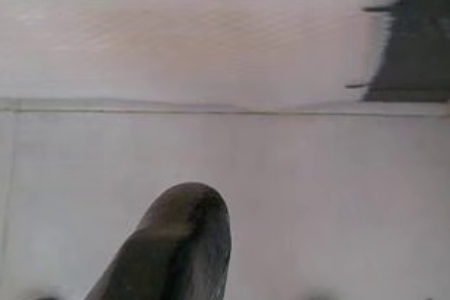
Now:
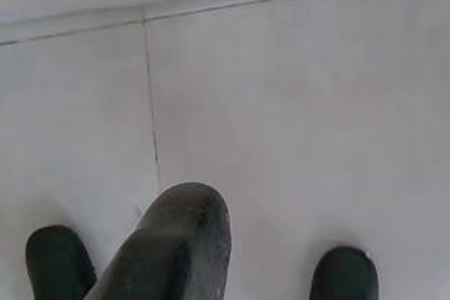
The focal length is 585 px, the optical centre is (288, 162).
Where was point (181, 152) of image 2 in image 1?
[29, 242]
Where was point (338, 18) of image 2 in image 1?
[198, 140]
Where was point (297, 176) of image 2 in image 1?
hidden
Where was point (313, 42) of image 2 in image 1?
[171, 159]
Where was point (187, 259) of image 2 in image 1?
on the gripper
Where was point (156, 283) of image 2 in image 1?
on the gripper
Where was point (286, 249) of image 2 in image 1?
out of view
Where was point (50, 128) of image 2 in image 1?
out of view
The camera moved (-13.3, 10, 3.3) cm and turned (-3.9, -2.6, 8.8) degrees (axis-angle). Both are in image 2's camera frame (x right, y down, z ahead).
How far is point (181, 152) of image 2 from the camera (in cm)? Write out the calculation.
Match in image 1: (29, 242)
Lens distortion: small
With the camera's turn undone = (29, 242) rotated by (3.9, 2.6, -8.8) degrees = (74, 236)
Parallax in x = 74 - 181 = -107 px
Pixels from centre = 74 - 288 = -214 px
Depth = (focal length * move right - pixels from centre * move ahead) / parallax = (585 * (-13.3) - (-214) * 3.3) / (-107) = (-7780.5 - (-706.2)) / (-107) = -7074.3 / (-107) = 66.1 cm
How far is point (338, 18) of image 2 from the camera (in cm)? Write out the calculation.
Match in image 1: (198, 140)
Lens distortion: small
With the camera's turn undone = (198, 140) rotated by (3.9, 2.6, -8.8) degrees = (219, 112)
Parallax in x = 219 - 338 = -119 px
Pixels from centre = 219 - 288 = -69 px
Depth = (focal length * move right - pixels from centre * move ahead) / parallax = (585 * (-13.3) - (-69) * 3.3) / (-119) = (-7780.5 - (-227.7)) / (-119) = -7552.8 / (-119) = 63.5 cm
